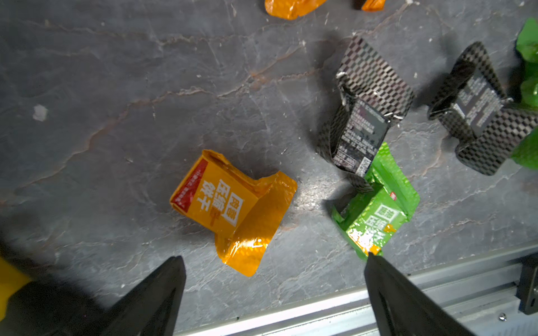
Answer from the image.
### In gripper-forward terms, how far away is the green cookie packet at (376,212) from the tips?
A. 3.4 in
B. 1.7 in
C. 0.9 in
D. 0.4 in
B

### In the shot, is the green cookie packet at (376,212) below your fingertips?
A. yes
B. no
B

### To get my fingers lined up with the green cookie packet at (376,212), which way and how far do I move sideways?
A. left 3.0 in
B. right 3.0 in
B

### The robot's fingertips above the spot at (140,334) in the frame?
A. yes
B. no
A

